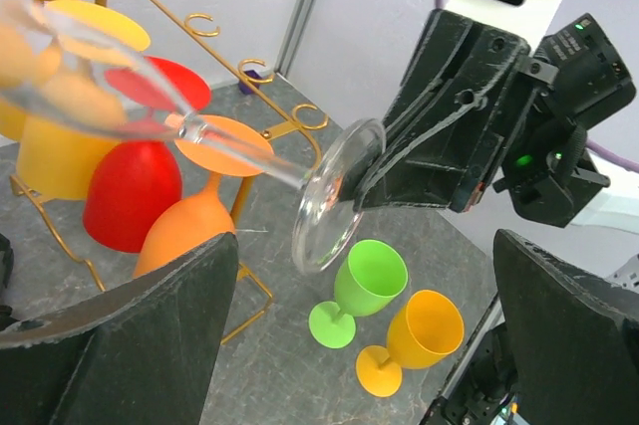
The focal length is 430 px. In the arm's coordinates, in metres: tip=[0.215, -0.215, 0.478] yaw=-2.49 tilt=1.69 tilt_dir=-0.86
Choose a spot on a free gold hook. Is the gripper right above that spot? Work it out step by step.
Free gold hook: pixel (191, 31)
Where the gripper would land: below the image
Gap right in the image: about -0.142 m
Gap up in the image: about 0.328 m
Image right, in the arm's axes = (cos(yaw), sin(yaw)) = (cos(-2.49), sin(-2.49)) = (-0.795, -0.606)
Image up, in the arm's axes = (-sin(yaw), cos(yaw)) = (0.606, -0.795)
Move = gap right * image right + gap up * image up = -0.142 * (-0.795, -0.606) + 0.328 * (0.606, -0.795) = (0.312, -0.175) m
New position = tip + move = (0.215, -0.215) + (0.312, -0.175) = (0.527, -0.390) m
Length of the move = sqrt(0.312^2 + (-0.175)^2) = 0.358 m
Lined up (within 0.02 m)? 0.358 >= 0.02, so no
